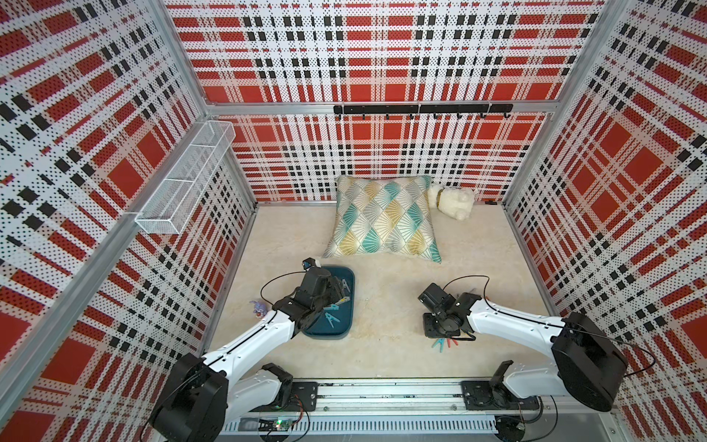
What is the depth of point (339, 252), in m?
0.952
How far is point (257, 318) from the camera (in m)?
0.878
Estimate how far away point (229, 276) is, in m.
1.052
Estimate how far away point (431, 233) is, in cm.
97.6
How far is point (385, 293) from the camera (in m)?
0.955
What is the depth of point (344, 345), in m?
0.837
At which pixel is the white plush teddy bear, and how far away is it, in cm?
(450, 203), 112.9 cm
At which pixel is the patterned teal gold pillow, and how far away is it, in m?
(374, 216), 0.964 m
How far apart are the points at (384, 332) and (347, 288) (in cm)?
19.3
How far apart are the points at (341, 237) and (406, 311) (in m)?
0.339
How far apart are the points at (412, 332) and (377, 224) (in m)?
0.375
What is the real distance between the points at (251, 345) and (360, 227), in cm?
54.0
